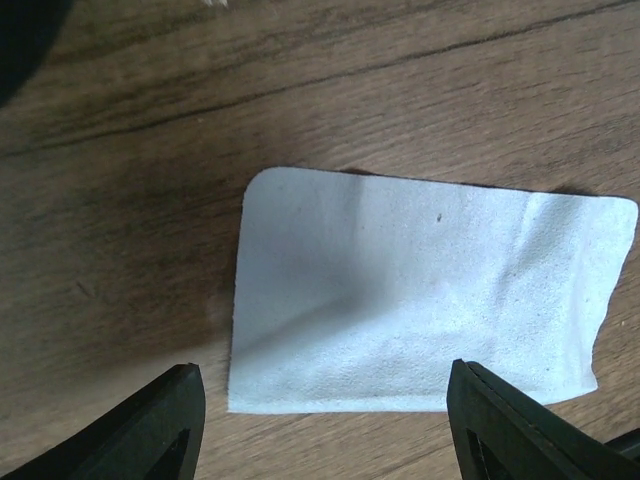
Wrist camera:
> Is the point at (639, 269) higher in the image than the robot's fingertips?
yes
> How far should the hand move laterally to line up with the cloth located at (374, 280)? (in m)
right: 0.014 m
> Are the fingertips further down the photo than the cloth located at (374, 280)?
yes
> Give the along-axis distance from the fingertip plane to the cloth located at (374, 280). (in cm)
2.9 cm
